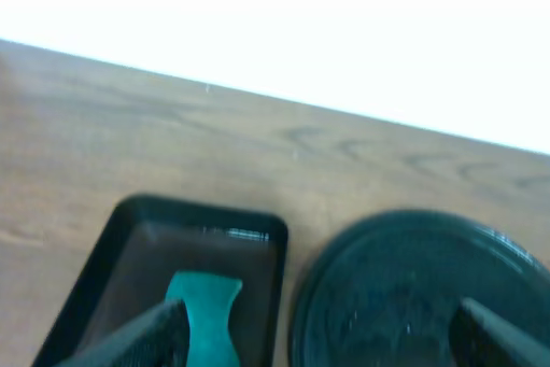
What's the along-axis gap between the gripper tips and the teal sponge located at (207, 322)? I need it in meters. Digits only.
0.166

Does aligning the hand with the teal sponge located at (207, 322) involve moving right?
no

